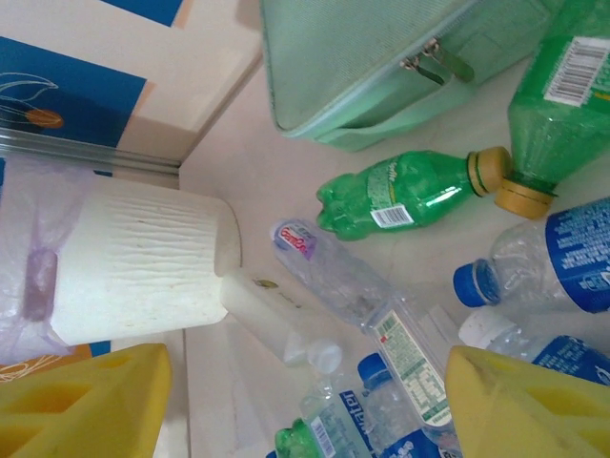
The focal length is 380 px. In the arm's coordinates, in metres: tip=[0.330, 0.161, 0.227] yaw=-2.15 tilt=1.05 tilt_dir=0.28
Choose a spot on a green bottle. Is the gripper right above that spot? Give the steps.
Green bottle: pixel (407, 191)
Where the gripper would land: (594, 317)
Gap right in the image ≈ -0.090 m
Gap up in the image ≈ 0.085 m
Image right, in the arm's axes = (cos(yaw), sin(yaw)) = (cos(-2.15), sin(-2.15)) = (-0.547, -0.837)
Image up, in the arm's axes = (-sin(yaw), cos(yaw)) = (0.837, -0.547)
Move = gap right × image right + gap up × image up = -0.090 × (-0.547, -0.837) + 0.085 × (0.837, -0.547) = (0.120, 0.029) m
Target = tip + move = (0.330, 0.161) + (0.120, 0.029) = (0.450, 0.190) m
Length of the move = √(0.120² + 0.029²) = 0.123 m
Lined up (within 0.02 m)? 0.123 ≥ 0.02, so no
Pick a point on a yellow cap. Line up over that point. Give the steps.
Yellow cap: pixel (516, 197)
Where the gripper would land: (594, 317)
Gap right in the image ≈ -0.021 m
Gap up in the image ≈ 0.070 m
Image right, in the arm's axes = (cos(yaw), sin(yaw)) = (cos(-2.15), sin(-2.15)) = (-0.547, -0.837)
Image up, in the arm's axes = (-sin(yaw), cos(yaw)) = (0.837, -0.547)
Move = gap right × image right + gap up × image up = -0.021 × (-0.547, -0.837) + 0.070 × (0.837, -0.547) = (0.070, -0.021) m
Target = tip + move = (0.330, 0.161) + (0.070, -0.021) = (0.400, 0.140) m
Length of the move = √(0.070² + (-0.021)²) = 0.073 m
Already lined up (within 0.02 m)? 0.073 ≥ 0.02, so no
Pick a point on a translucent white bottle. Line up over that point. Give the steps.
Translucent white bottle: pixel (549, 264)
Where the gripper would land: (594, 317)
Gap right in the image ≈ -0.003 m
Gap up in the image ≈ 0.029 m
Image right, in the arm's axes = (cos(yaw), sin(yaw)) = (cos(-2.15), sin(-2.15)) = (-0.547, -0.837)
Image up, in the arm's axes = (-sin(yaw), cos(yaw)) = (0.837, -0.547)
Move = gap right × image right + gap up × image up = -0.003 × (-0.547, -0.837) + 0.029 × (0.837, -0.547) = (0.026, -0.013) m
Target = tip + move = (0.330, 0.161) + (0.026, -0.013) = (0.356, 0.148) m
Length of the move = √(0.026² + (-0.013)²) = 0.029 m
Already lined up (within 0.02 m)? 0.029 ≥ 0.02, so no
